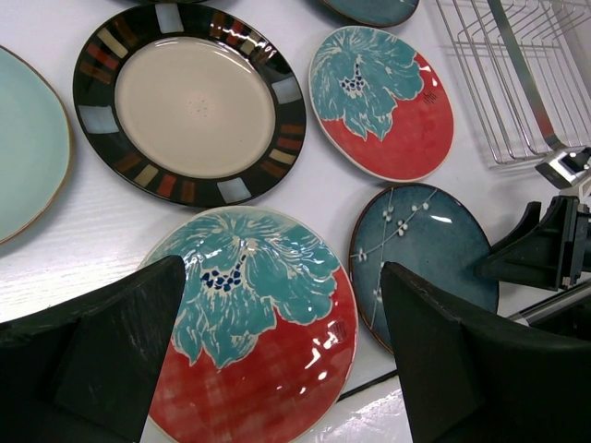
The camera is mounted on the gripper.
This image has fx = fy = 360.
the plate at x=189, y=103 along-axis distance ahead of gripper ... 24.4 cm.
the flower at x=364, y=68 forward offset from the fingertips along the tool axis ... 37.3 cm.
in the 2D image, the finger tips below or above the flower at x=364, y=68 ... Below.
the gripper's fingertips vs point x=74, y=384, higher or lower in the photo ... Higher.
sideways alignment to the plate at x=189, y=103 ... 10.3 cm left.
